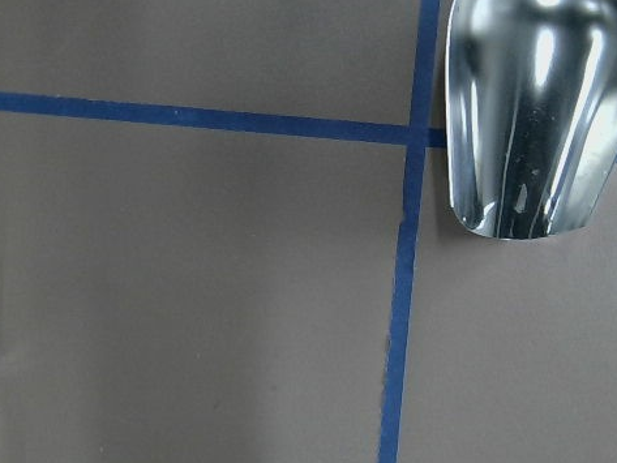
> depth of pixel (200, 350)
approximately 32 cm
> What distance is pixel (472, 390) from the camera at?
approximately 32 cm
> distance from camera to pixel (285, 253)?
approximately 32 cm
> depth from camera for pixel (316, 234)
approximately 32 cm
> What's the camera's distance to pixel (313, 253)?
approximately 32 cm
> How far is pixel (381, 262) from me, looking through this camera?
approximately 32 cm
> Depth to pixel (268, 95), please.
approximately 32 cm
